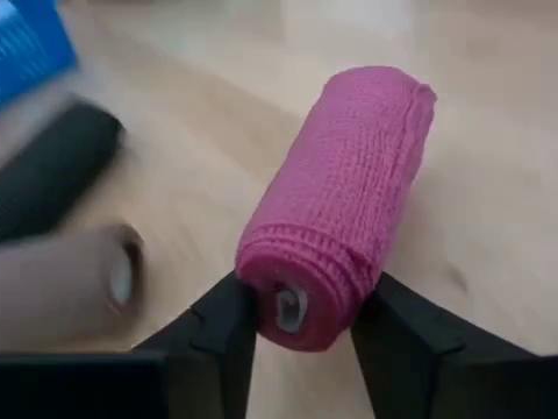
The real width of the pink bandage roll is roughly 3.4 centimetres.
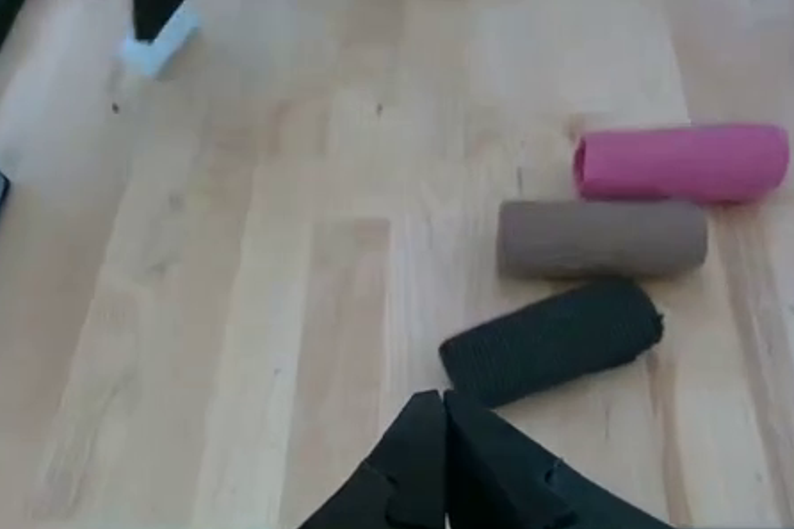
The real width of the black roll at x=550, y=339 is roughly 4.2 centimetres.
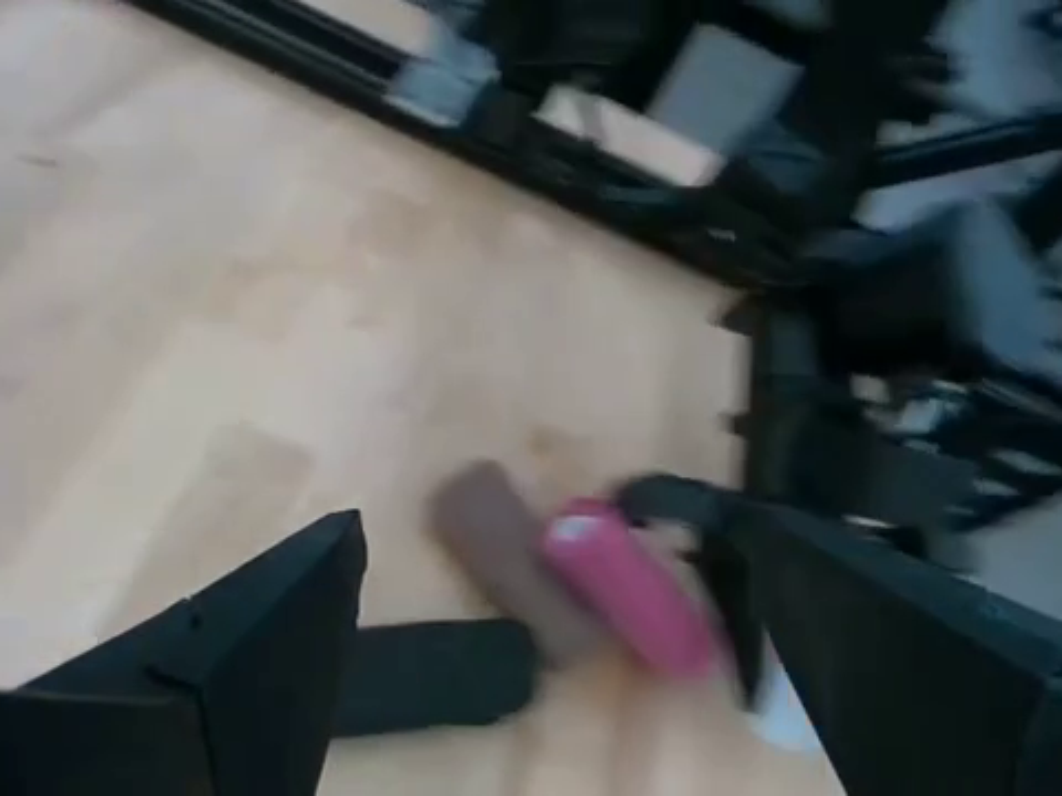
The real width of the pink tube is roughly 4.0 centimetres.
